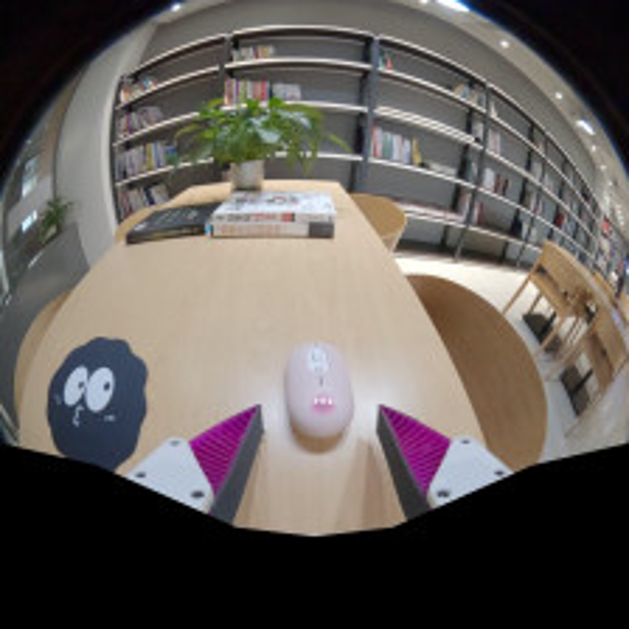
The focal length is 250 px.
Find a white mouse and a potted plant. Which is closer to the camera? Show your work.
White mouse: at (318, 397), depth: about 19.0 cm
Potted plant: at (245, 133), depth: about 47.1 cm
Comparison: 19.0 < 47.1
Answer: white mouse
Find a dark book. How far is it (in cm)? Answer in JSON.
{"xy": [192, 220], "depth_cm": 49.7}
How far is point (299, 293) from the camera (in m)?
0.354
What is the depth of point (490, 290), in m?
1.927
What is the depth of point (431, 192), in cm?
204.4
